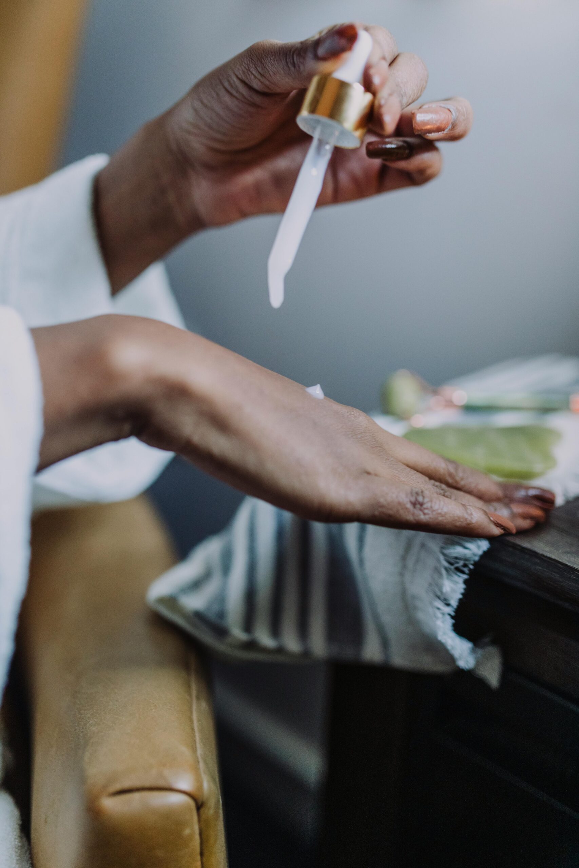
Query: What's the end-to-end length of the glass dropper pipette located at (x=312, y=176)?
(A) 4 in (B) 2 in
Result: (A)
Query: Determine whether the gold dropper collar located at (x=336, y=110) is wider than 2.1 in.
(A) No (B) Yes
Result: (A)
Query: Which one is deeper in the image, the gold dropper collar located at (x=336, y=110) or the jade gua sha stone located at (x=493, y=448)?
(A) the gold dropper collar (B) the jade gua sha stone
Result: (B)
